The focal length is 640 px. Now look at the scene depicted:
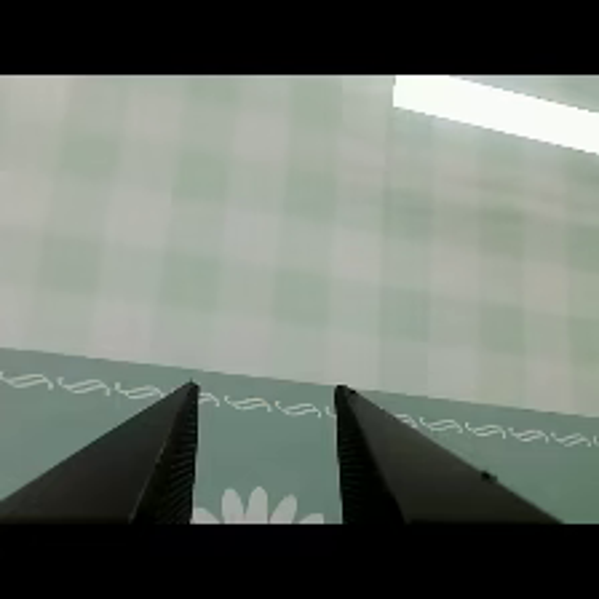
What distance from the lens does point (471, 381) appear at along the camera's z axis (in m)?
0.462

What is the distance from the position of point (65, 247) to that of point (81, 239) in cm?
1.2

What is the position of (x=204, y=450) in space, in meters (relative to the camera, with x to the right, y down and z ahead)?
(-0.047, 0.089, 0.408)

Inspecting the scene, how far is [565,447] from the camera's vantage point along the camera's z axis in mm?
465

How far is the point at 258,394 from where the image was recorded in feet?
1.394

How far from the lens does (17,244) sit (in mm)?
415

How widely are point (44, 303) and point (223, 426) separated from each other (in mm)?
139

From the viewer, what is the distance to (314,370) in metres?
0.437

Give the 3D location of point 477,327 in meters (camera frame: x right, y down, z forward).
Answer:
(0.146, 0.013, 0.474)

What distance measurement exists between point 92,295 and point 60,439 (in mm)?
93

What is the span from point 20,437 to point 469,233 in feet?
1.142

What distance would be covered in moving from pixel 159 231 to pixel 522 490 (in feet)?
1.019

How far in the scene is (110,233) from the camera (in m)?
0.432

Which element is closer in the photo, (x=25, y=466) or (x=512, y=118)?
(x=25, y=466)

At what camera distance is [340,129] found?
49.0 cm

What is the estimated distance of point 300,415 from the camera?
428 mm

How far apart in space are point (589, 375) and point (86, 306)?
0.369m

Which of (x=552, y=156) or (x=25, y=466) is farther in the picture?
(x=552, y=156)

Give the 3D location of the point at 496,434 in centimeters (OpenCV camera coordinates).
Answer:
(15.4, 8.9, 45.5)

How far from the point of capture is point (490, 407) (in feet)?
1.508
